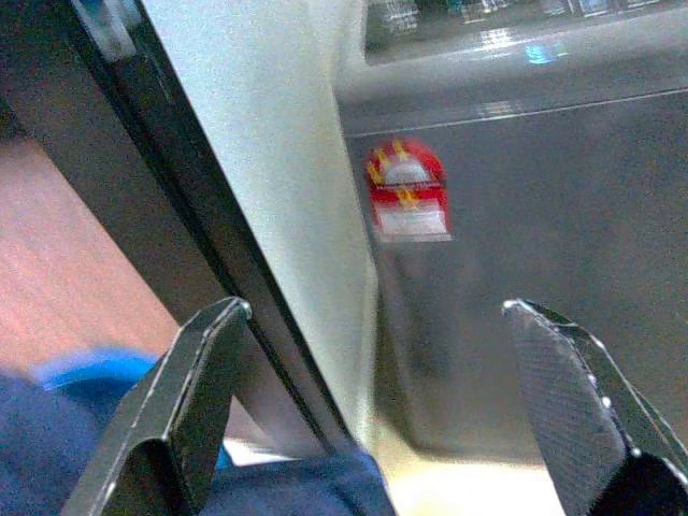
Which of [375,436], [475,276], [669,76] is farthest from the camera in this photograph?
[375,436]

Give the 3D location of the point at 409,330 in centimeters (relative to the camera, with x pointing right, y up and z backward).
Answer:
(9.2, -11.1, -65.5)

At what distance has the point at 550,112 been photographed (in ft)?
1.22

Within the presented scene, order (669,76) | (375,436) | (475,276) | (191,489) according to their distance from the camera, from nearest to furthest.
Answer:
(191,489) → (669,76) → (475,276) → (375,436)

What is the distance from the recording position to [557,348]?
0.09m

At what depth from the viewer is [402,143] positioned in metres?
0.43

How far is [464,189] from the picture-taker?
17.15 inches

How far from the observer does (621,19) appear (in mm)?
355

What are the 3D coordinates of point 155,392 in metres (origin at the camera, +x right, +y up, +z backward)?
(-0.032, -0.023, -0.073)

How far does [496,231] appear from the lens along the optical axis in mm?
456

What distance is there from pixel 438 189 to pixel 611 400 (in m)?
0.39

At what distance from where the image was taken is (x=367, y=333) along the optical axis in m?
0.85

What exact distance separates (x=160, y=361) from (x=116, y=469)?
23mm

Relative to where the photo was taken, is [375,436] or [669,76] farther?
[375,436]

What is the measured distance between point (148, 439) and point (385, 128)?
1.296 feet

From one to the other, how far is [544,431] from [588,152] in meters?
0.36

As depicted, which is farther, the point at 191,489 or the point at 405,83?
the point at 405,83

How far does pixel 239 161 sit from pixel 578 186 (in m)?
0.33

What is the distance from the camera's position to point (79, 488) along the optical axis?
6.2 centimetres

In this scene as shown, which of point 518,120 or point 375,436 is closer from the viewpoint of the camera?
point 518,120

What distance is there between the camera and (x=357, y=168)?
468 millimetres

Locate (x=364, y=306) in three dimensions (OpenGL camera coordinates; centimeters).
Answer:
(3.4, -9.9, -85.6)

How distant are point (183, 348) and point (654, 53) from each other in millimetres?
402
